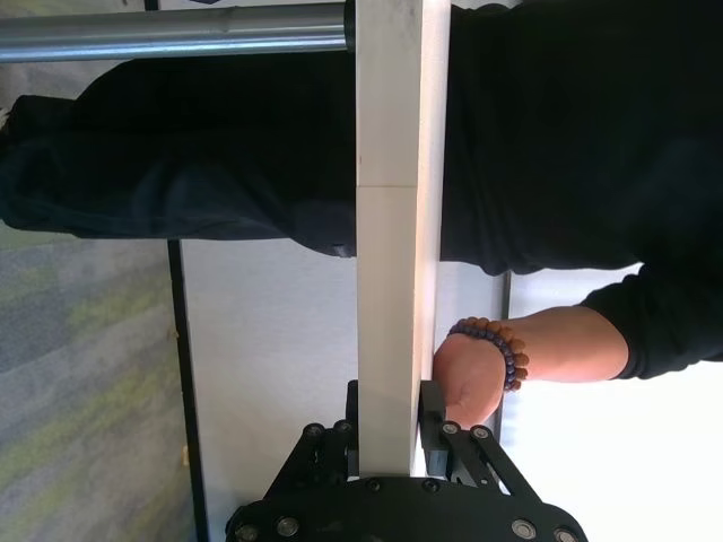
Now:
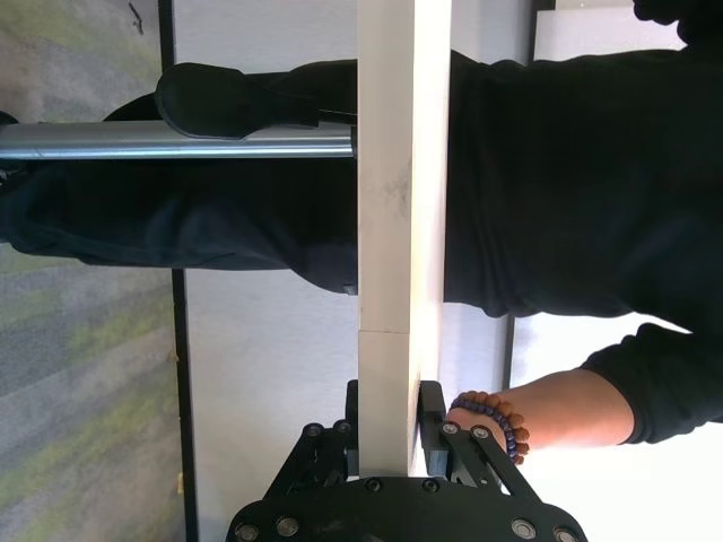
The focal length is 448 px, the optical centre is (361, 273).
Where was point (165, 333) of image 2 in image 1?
[164, 310]
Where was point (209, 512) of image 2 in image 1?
[215, 482]
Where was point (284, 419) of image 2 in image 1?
[285, 391]
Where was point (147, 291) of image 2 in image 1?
[144, 268]
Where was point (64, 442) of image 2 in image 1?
[69, 416]
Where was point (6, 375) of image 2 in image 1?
[7, 352]
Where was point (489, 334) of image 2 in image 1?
[486, 303]
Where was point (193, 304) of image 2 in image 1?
[191, 280]
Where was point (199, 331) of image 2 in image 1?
[198, 307]
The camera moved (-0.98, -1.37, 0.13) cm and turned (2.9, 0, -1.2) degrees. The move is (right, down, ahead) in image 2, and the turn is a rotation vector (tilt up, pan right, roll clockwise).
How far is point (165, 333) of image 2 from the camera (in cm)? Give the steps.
Same point in image 1: (164, 310)
Lens distortion: small
Without the rotation = (164, 310) rotated by (-2.9, 0, 1.2) degrees = (162, 329)
Disparity in y = 329 − 333 = -4 px, too small to triangulate
Depth by eye ≈ 129.7 cm
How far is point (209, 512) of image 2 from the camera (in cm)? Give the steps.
Same point in image 1: (215, 482)
Lens distortion: small
Without the rotation = (215, 482) rotated by (-2.9, 0, 1.2) degrees = (207, 507)
Disparity in y = 507 − 512 = -5 px, too small to triangulate
Depth by eye ≈ 144.9 cm
